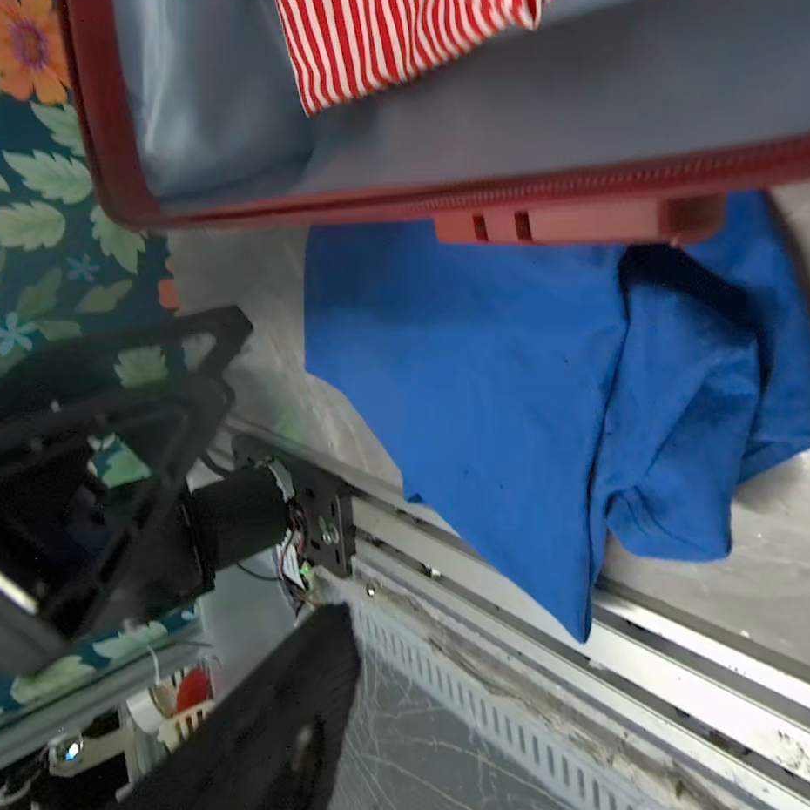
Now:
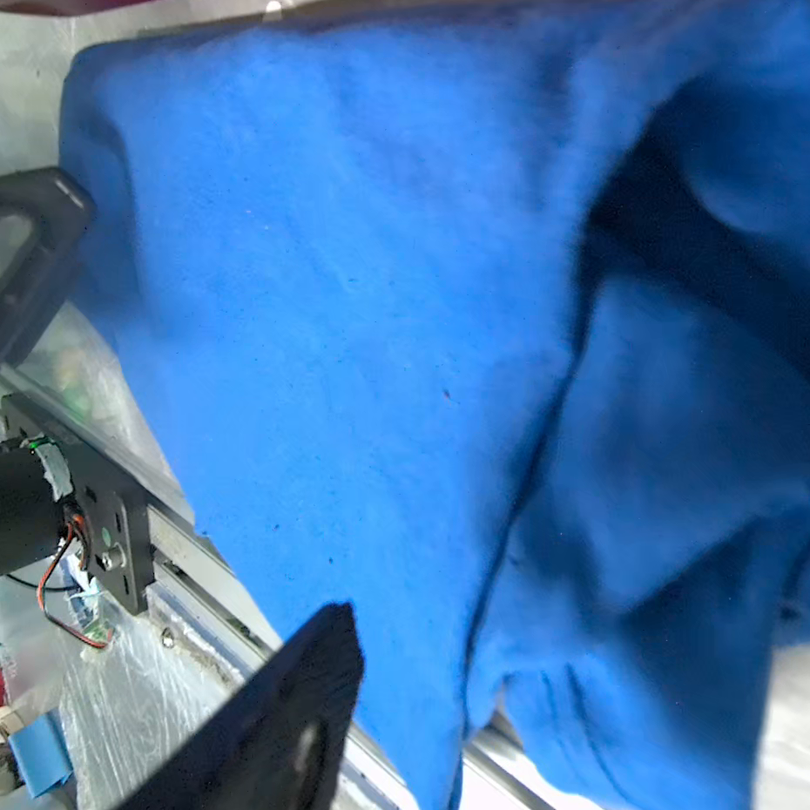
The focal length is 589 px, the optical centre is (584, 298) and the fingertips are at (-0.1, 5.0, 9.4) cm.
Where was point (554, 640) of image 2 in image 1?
[631, 467]
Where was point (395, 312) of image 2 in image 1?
[533, 323]
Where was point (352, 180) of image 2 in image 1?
[506, 263]
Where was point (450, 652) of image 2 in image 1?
[578, 499]
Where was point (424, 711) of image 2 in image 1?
[565, 545]
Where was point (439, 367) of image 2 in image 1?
[560, 348]
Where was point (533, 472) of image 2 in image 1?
[613, 386]
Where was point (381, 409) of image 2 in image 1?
[539, 381]
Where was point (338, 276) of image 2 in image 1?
[499, 310]
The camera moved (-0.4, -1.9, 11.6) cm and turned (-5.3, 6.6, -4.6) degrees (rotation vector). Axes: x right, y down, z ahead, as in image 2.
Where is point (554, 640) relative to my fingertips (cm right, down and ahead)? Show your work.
In image 1: (631, 467)
Lens distortion: small
Corrected for the turn = (631, 467) rotated by (5.3, -6.6, 4.6) degrees = (552, 410)
Parallax in y = 410 − 640 = -230 px
Pixels from centre = 410 − 298 = 112 px
Depth = (focal length × move down − pixels from centre × move ahead) / parallax = (589 × (-1.9) − 112 × 11.6) / (-230) = (-1119.1 − 1299.2) / (-230) = -2418.3 / (-230) = 10.5 cm
Right of the camera ≈ -0.6 cm
Down from the camera ≈ 5.7 cm
From the fingertips = (right, down, depth) − fingertips = (-0.6, 5.7, 10.5) − (-0.1, 5.0, 9.4) = (-0.5, 0.7, 1.1) cm
Between the fingers? maybe
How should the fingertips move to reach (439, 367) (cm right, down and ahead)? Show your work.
In image 1: (560, 348)
Lens distortion: small
Corrected for the turn = (560, 348) rotated by (5.3, -6.6, 4.6) degrees = (490, 289)
Parallax in y = 289 − 367 = -78 px
Pixels from centre = 289 − 298 = -9 px
Depth = (focal length × move down − pixels from centre × move ahead) / parallax = (589 × (-1.9) − (-9) × 11.6) / (-78) = (-1119.1 − (-104.4)) / (-78) = -1014.7 / (-78) = 13.0 cm
Right of the camera = (x − centre x) × depth / focal length = (439 − 584) × 13.0 / 589 = -3.2 cm
Down from the camera = (y − centre y) × depth / focal length = (367 − 298) × 13.0 / 589 = 1.5 cm
From the fingertips = (right, down, depth) − fingertips = (-3.2, 1.5, 13.0) − (-0.1, 5.0, 9.4) = (-3.1, -3.5, 3.6) cm
Between the fingers? no
